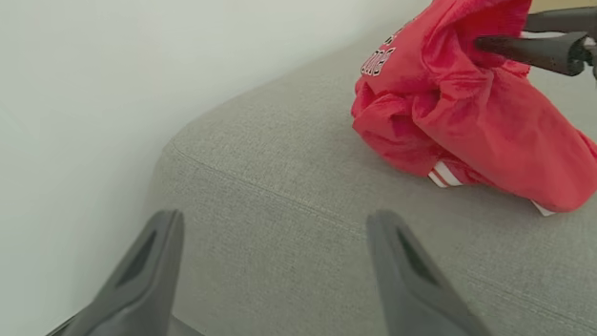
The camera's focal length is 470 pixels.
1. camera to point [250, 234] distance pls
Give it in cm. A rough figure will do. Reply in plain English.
The distance between the lens and point [250, 234] is 45 cm.
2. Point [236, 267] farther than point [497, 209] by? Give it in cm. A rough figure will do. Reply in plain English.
The depth offset of point [236, 267] relative to point [497, 209] is 7 cm.
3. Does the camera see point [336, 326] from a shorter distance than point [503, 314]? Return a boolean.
False
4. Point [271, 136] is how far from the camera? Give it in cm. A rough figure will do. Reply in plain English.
Measured from the camera, point [271, 136] is 50 cm away.
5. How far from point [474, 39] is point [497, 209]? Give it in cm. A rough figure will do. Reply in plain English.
The segment joining point [497, 209] and point [474, 39] has a length of 14 cm.
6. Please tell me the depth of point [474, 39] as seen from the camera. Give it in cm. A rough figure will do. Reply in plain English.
From the lens, point [474, 39] is about 35 cm away.
